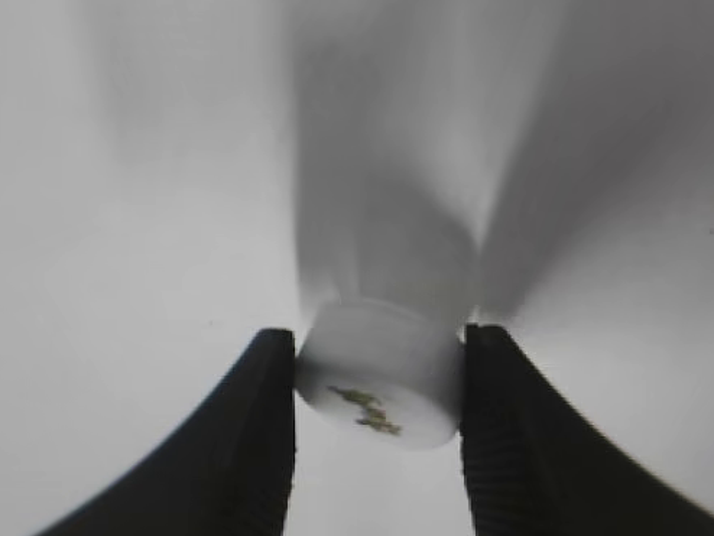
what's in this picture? a small white rounded object with a yellowish-brown mark on it sits between two dark gripper fingers, over a pale surface.
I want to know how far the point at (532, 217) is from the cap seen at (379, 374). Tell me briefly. Around 35 mm.
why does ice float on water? ice is less dense than liquid water because water expands when it freezes.
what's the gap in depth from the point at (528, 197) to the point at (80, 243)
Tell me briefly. by 27 mm
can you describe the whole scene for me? the view looks down at a plain, whitish surface with soft grey shadows stretching across it. two black gripper fingers reach in from the bottom, with a small white object between them that has a brownish-yellow marking. the image is fairly blurry and nothing else stands out.
